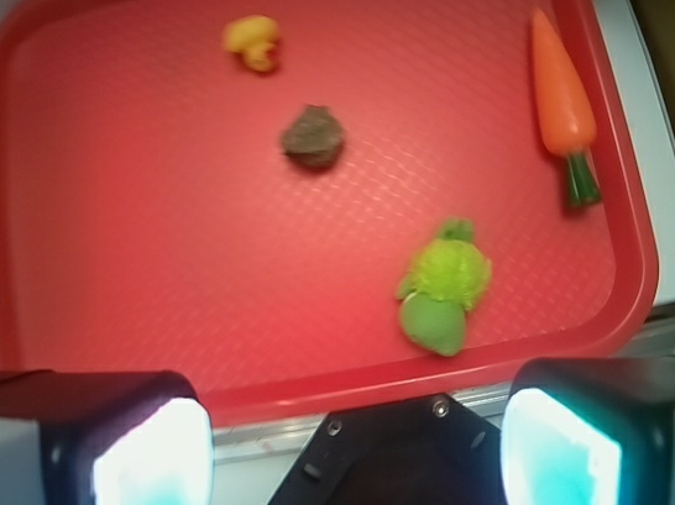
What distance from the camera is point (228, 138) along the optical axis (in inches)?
9.76

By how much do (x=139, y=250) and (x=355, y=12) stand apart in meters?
0.199

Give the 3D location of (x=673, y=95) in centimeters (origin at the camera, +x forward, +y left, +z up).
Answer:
(23.7, -21.3, 10.0)

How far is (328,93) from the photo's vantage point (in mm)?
248

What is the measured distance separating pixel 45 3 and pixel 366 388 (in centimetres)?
32.5

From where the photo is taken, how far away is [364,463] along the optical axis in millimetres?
209

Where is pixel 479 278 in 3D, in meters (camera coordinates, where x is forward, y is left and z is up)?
(0.214, -0.075, -0.014)

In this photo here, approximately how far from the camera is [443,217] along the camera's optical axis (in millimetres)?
241

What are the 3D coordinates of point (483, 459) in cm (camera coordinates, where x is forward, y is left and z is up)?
(21.2, -7.8, -11.1)

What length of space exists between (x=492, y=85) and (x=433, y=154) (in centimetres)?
5.8

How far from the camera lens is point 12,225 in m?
0.250

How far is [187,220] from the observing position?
0.804 feet

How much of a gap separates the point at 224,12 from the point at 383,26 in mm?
102

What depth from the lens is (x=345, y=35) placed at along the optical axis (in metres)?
0.250

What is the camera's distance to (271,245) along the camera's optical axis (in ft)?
0.794

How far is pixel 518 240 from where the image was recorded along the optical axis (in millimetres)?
239

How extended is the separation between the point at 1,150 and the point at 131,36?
4.51 inches
